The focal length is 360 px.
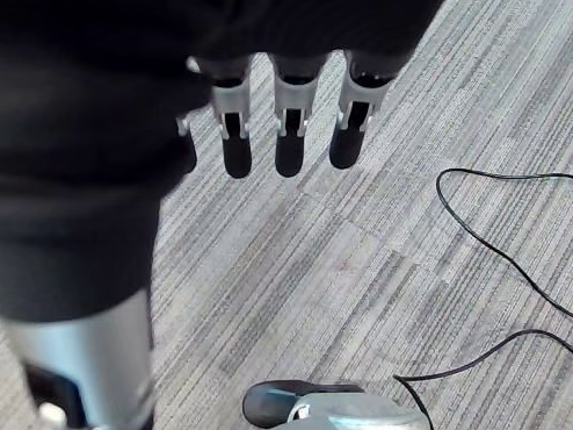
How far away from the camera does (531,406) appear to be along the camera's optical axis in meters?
0.52

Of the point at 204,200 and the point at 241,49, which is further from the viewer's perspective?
the point at 204,200

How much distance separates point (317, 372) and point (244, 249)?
22.5 cm

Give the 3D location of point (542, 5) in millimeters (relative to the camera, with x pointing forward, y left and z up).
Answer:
(779, -519, 422)

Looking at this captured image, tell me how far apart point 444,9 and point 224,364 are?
798mm

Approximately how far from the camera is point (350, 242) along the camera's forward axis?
60.5 centimetres

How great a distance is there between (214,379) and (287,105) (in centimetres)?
47.1

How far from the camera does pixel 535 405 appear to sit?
519 mm

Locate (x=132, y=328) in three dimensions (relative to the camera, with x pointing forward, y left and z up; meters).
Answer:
(0.081, 0.035, -0.026)

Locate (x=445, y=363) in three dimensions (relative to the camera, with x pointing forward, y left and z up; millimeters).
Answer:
(542, -246, -229)

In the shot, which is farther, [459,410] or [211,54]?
[459,410]

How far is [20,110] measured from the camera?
0.176 ft

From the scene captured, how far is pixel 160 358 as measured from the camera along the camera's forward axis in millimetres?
531

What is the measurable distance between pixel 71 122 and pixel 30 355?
51mm

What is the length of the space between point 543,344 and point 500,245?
0.17 meters

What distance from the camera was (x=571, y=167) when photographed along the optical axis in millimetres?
658

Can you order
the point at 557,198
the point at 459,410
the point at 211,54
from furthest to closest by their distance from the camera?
1. the point at 557,198
2. the point at 459,410
3. the point at 211,54

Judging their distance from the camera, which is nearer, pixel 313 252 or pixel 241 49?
pixel 241 49

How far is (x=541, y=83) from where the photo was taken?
71.3cm

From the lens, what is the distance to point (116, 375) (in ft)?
0.27

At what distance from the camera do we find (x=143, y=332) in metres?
0.09

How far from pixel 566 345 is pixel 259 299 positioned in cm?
48.7

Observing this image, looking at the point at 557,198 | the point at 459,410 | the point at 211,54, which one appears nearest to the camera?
the point at 211,54
